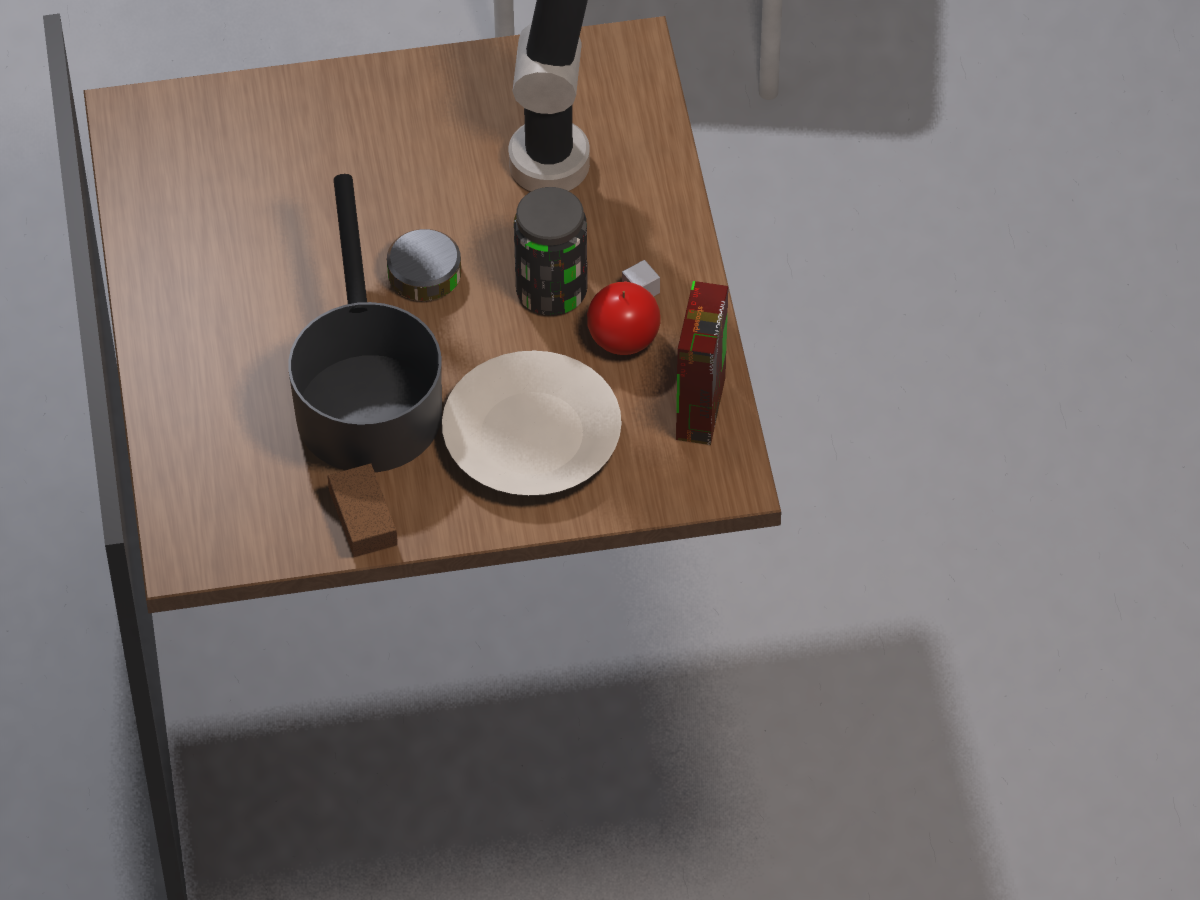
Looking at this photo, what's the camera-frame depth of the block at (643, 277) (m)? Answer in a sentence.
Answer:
I'd say 4.79 m.
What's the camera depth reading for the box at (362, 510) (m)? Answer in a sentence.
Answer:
It's roughly 4.60 m from the lens.
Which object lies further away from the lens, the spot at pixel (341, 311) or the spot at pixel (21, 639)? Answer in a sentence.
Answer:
My answer is the spot at pixel (21, 639).
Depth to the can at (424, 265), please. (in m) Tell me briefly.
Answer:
Roughly 4.79 m.
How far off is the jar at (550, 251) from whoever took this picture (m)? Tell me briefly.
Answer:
4.69 m.
